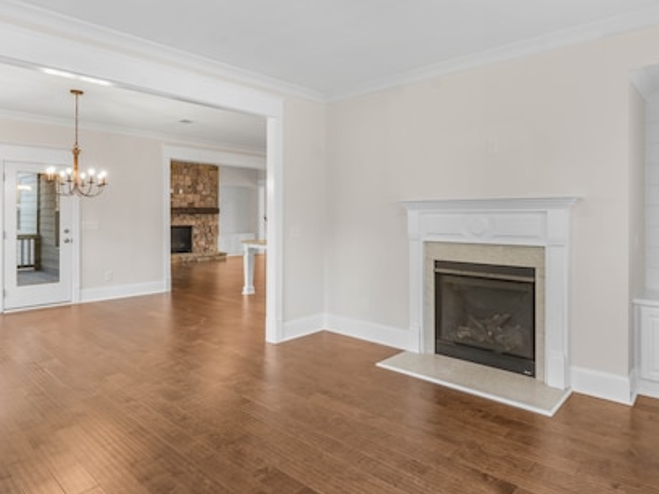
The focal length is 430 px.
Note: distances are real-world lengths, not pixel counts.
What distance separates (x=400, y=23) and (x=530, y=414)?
116 inches

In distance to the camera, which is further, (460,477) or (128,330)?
(128,330)

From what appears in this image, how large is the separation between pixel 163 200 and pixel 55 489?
615 centimetres

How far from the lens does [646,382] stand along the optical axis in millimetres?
2952

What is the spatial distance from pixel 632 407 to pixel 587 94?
2.32 m

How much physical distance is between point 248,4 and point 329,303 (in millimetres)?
3329

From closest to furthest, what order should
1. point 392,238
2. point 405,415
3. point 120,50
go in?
point 405,415 < point 120,50 < point 392,238

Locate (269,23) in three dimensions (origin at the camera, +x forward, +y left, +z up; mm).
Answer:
(3178, 423, 1684)

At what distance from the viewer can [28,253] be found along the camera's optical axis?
23.0ft

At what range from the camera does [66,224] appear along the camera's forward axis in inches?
281

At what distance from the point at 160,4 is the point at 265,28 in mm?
705

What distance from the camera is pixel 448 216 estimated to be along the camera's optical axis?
383 centimetres

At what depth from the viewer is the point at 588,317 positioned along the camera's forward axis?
305 centimetres

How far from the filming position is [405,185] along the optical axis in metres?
4.33

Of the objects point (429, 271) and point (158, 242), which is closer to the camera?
point (429, 271)

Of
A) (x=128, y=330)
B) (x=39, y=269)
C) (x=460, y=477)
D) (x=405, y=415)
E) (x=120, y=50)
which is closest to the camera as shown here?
(x=460, y=477)

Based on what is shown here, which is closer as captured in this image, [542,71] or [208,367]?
[542,71]

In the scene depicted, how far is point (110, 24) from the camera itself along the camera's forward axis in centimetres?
334

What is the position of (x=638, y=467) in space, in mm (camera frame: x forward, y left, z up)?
(2163, -1675, -1190)

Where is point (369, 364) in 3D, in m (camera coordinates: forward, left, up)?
(3.99, -0.41, -1.06)

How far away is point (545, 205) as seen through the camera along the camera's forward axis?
3121 millimetres

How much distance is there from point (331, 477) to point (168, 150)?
7.02 m

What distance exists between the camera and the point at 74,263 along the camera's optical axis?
724cm
